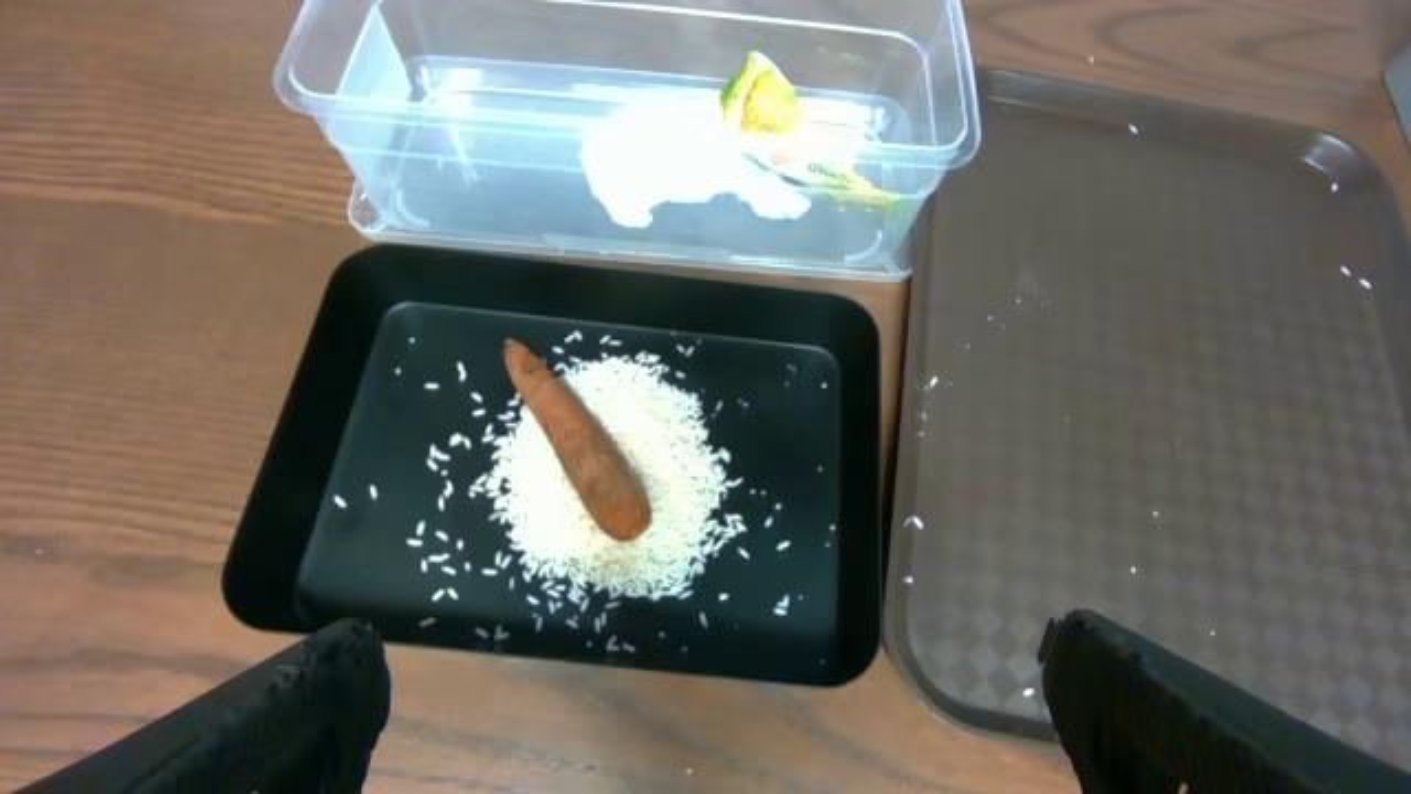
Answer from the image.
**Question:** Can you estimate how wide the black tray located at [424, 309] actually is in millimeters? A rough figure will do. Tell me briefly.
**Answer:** The width of the black tray located at [424, 309] is 191 millimetres.

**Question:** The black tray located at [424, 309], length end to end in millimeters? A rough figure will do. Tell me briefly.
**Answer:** The longest visible dimension of the black tray located at [424, 309] is 279 millimetres.

